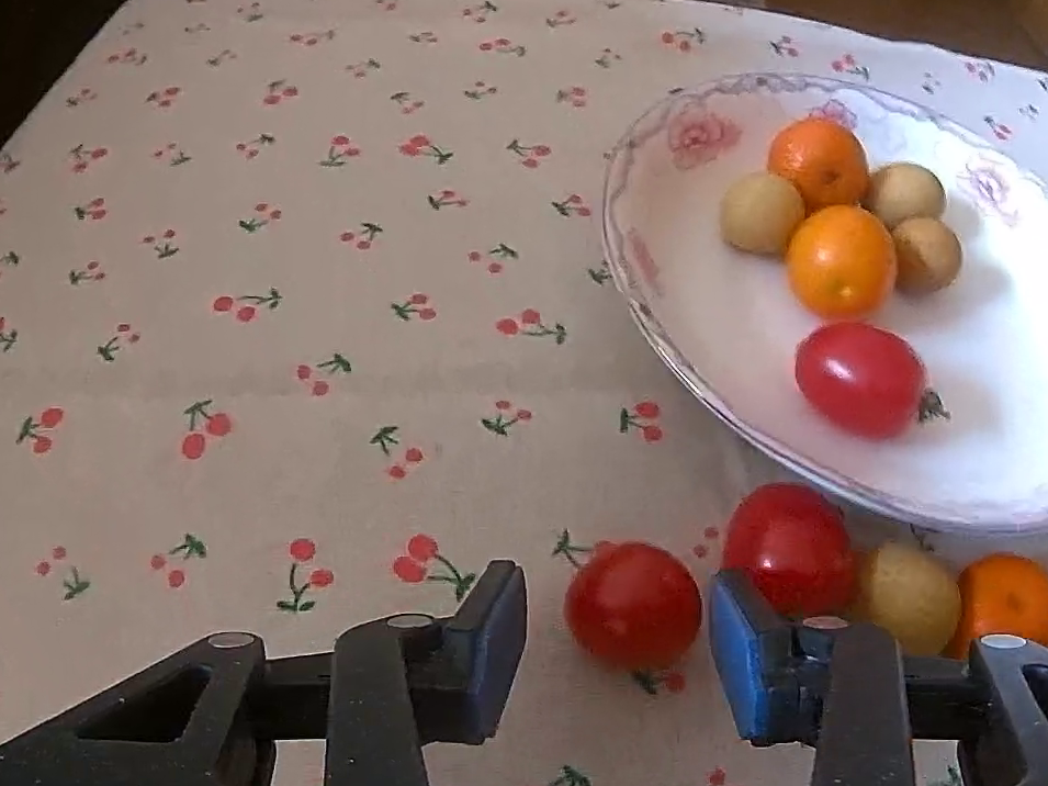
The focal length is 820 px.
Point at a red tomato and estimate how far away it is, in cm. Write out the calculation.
Position in the image: (630, 597)
Edge pixels: (580, 570), (690, 643)
Size in pixels = √((690 − 580)² + (643 − 570)²) = 132 px
Real size ≈ 2.8 cm
Depth = focal length × real size / size in pixels = 820 × 2.8 / 132 = 17.4 cm
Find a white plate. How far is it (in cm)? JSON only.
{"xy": [1039, 355], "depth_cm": 25.3}
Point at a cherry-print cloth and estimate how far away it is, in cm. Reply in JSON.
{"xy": [271, 335], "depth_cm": 20.9}
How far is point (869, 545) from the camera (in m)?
0.206
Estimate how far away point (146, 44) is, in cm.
28.2
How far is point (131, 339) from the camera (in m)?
0.197
